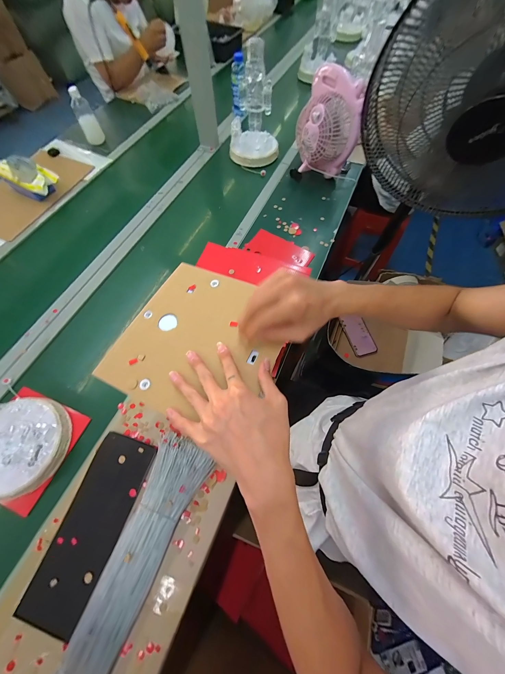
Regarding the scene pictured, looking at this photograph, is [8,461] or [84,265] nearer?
[8,461]

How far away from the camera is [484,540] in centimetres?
15.6

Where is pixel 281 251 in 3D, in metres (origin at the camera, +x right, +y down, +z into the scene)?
(0.101, -0.300, 0.862)

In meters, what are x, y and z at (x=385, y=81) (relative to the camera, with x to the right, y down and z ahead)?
(0.266, -0.508, 0.487)

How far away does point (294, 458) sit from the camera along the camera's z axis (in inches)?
17.23

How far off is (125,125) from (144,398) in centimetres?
181.8

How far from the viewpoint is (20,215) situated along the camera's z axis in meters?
1.216

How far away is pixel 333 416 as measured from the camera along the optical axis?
0.442 metres

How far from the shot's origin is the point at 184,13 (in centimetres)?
81.6

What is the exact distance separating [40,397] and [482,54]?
1140 mm

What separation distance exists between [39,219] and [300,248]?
0.973 m

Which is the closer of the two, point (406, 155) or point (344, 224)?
point (406, 155)

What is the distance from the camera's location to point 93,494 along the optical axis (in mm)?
533

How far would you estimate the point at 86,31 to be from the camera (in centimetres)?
120.3

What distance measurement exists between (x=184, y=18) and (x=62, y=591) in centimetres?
159.1

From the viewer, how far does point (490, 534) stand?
15.2cm

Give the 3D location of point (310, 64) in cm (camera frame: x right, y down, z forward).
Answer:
(33.0, -155.5, 139.8)

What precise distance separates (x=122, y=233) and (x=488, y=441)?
1110mm

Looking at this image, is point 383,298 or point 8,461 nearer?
point 383,298

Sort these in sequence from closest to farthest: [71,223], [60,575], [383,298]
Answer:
1. [383,298]
2. [60,575]
3. [71,223]

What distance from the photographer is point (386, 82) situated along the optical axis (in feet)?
1.601

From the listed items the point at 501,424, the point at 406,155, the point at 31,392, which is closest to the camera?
the point at 501,424

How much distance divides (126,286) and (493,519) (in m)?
0.981
